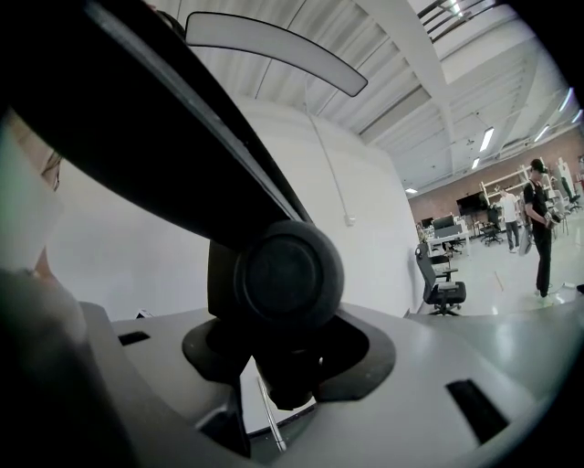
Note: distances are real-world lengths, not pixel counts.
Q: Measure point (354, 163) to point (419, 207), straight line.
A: around 564.5 cm
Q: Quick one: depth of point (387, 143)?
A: around 191.5 cm
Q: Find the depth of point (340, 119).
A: around 138.1 cm
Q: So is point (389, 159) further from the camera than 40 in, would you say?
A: yes
